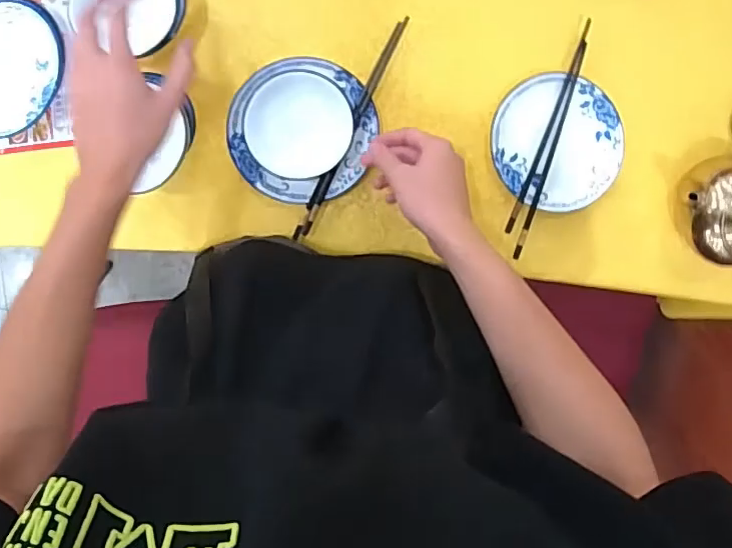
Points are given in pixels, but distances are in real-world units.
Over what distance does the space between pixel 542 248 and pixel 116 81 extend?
50.9cm

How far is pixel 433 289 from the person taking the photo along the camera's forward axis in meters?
0.578

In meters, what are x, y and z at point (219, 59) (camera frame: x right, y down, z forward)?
(-0.158, -0.245, 0.647)

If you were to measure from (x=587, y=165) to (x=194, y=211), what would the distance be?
46.3 cm

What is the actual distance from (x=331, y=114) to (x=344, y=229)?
147 millimetres

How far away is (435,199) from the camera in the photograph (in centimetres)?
54.9

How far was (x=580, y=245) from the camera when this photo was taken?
0.727 m

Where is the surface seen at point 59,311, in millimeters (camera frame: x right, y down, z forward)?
(-212, 21, 390)

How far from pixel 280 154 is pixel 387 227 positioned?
15.1 centimetres

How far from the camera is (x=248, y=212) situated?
695 mm

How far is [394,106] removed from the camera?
2.211 feet

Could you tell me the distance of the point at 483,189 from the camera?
69.5cm

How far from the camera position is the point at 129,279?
1486 millimetres

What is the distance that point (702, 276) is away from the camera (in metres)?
0.752

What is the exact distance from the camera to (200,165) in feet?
2.248

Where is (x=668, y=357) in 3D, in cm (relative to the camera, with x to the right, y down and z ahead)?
(62.9, 15.3, 115.6)
